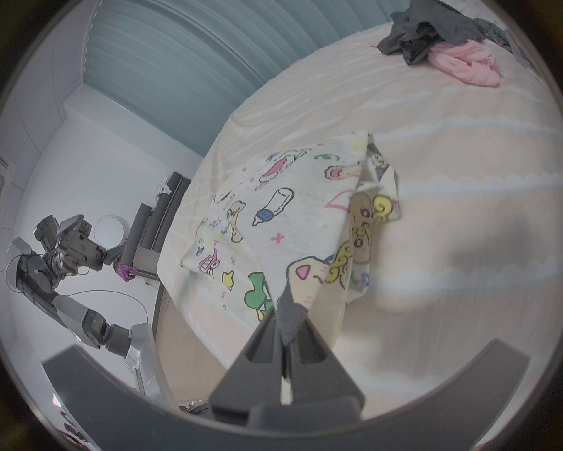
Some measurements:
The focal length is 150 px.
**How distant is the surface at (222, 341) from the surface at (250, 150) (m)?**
I'd say 0.419 m.

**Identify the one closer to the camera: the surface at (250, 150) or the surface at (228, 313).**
The surface at (228, 313).

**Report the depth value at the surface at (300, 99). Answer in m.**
Approximately 0.332 m.

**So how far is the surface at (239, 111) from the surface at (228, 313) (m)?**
Around 1.199 m, point to point.

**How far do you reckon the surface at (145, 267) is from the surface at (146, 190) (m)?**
The distance is about 1.115 m.

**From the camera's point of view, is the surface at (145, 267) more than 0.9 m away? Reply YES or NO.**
YES.

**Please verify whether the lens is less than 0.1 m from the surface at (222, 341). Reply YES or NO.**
NO.

